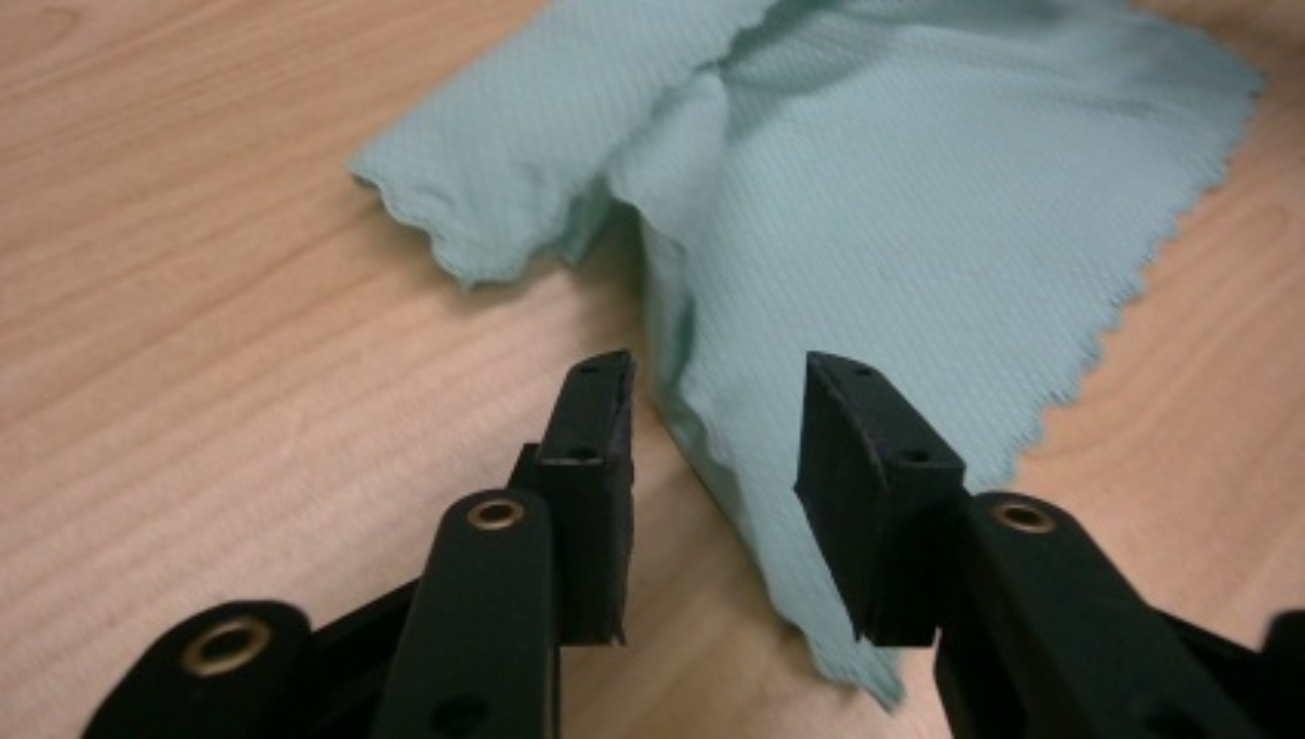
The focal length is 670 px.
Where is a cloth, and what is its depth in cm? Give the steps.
Pixel: (924, 232)
Edges: (505, 44), (1072, 391)
Size in pixels = sqrt((1072 - 505)**2 + (391 - 44)**2) = 665 px
Physical size ~ 16.1 cm
Depth = focal length * physical size / size in pixels = 670 * 16.1 / 665 = 16.2 cm
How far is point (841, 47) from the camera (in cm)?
19.3
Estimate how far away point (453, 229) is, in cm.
14.6
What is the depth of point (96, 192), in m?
0.143
